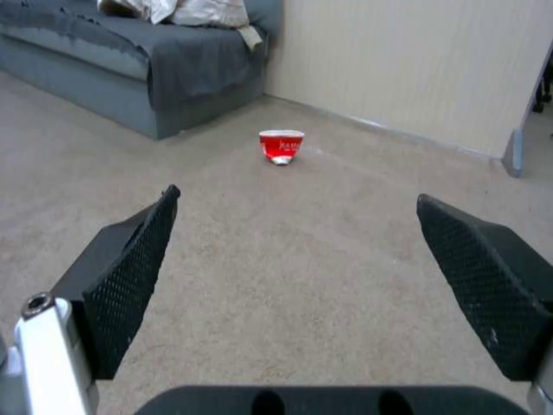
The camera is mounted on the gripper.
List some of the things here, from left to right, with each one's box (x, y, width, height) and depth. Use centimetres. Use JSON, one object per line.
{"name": "gray sofa bed", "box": [0, 0, 281, 138], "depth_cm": 94.5}
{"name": "dark gray blanket", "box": [0, 0, 263, 110], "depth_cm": 101.8}
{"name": "red paper cup", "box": [259, 130, 45, 35], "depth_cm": 97.4}

